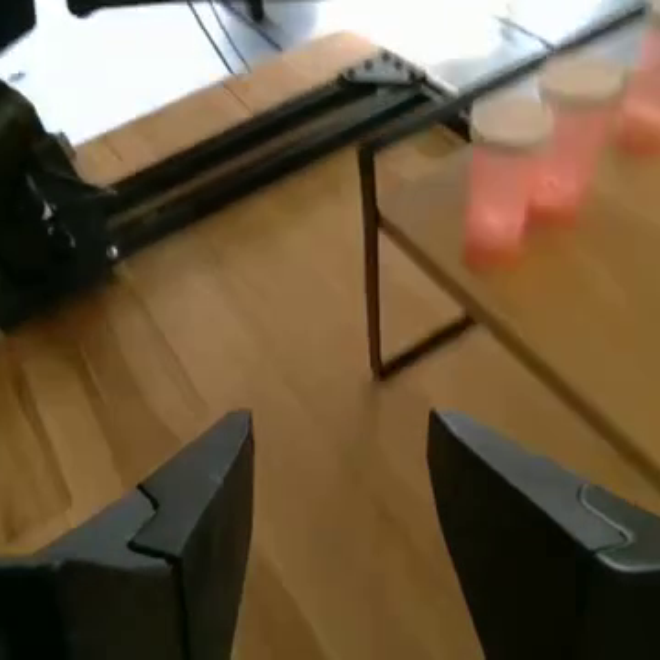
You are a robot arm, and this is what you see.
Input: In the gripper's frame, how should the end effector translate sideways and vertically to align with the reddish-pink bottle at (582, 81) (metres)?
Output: It's 0.088 metres right and 0.065 metres up in the gripper's frame.
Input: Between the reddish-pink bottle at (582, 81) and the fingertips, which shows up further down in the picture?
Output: The fingertips are further down in the picture.
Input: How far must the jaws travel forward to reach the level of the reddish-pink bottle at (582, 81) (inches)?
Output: 4.9 inches more.
